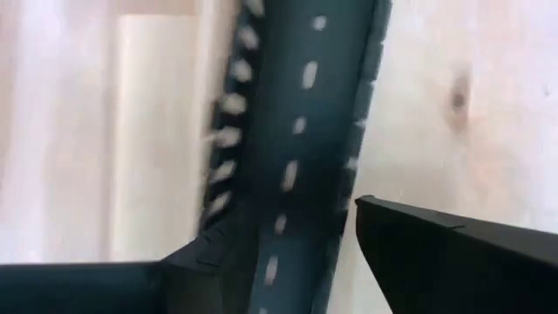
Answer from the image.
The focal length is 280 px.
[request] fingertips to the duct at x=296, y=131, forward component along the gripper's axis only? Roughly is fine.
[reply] 4 cm.
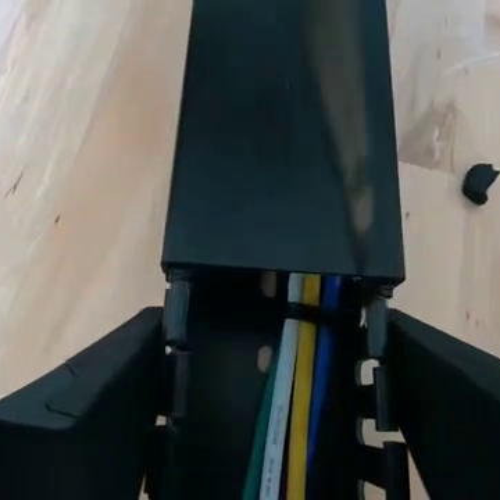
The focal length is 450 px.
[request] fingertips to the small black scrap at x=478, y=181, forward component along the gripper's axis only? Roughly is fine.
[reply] 5 cm.
